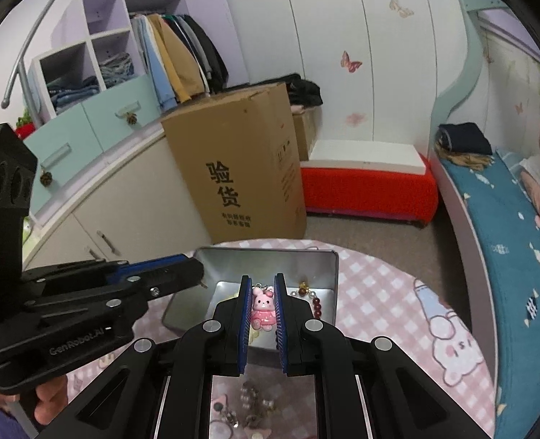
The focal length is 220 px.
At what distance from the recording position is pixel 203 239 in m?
1.18

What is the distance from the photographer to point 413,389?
0.139 feet

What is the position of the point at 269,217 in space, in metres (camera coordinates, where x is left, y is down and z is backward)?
(0.002, -0.009, -0.954)

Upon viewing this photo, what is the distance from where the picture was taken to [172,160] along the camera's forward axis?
91.1cm

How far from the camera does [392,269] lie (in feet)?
0.77

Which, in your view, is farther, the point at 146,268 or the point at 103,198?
the point at 103,198

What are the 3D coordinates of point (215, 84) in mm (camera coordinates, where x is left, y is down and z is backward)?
(304, -779, -1090)

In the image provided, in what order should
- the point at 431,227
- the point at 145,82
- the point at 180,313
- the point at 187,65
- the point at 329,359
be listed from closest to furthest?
the point at 329,359
the point at 180,313
the point at 145,82
the point at 187,65
the point at 431,227

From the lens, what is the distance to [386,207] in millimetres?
1122

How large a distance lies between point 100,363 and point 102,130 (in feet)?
2.72

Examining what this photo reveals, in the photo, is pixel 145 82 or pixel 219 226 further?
pixel 219 226

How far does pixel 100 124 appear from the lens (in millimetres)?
621

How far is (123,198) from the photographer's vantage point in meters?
0.69

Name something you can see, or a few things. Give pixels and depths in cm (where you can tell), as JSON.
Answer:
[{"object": "dark red bead bracelet", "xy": [316, 305]}, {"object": "pink bunny charm", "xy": [262, 310], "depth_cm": 11.5}, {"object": "cardboard box", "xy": [243, 163], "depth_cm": 80.2}, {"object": "red bench", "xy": [366, 189], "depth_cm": 109.9}]

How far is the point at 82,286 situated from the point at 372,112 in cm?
145.1

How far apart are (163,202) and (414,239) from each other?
52.22 inches

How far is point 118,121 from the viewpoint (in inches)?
27.40

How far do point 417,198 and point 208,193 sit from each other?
107.8cm
